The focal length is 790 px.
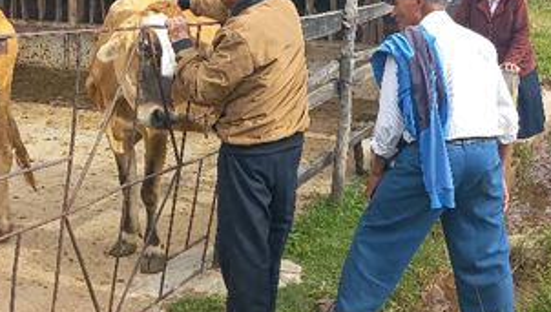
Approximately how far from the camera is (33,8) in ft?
42.3

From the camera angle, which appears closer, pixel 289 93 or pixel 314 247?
pixel 289 93

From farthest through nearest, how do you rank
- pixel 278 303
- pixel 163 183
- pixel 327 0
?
pixel 327 0
pixel 163 183
pixel 278 303

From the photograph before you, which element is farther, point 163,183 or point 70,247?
point 163,183

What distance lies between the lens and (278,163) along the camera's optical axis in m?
3.50

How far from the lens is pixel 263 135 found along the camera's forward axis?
3.42 metres

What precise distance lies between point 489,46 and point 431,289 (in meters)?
1.78

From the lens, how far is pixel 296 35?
3.52m

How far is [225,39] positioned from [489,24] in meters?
3.58

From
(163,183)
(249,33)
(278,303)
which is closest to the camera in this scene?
(249,33)

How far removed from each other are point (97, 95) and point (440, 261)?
8.47 ft

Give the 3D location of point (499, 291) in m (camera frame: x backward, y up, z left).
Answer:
(-3.92, -0.62, -1.03)

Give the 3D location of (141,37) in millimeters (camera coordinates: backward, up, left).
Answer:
(-3639, 559, 632)

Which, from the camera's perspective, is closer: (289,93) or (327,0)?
(289,93)

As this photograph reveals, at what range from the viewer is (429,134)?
3584 millimetres

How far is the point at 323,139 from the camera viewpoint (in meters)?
8.24

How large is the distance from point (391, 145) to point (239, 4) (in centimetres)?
99

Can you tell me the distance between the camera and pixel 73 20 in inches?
397

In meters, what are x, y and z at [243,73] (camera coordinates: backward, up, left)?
(-3.23, 0.34, 0.13)

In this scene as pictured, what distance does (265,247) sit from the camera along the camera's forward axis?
3.54 m

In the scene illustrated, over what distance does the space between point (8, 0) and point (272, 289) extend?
457 inches

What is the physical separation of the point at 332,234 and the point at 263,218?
193 centimetres

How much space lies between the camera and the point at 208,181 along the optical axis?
6687 mm
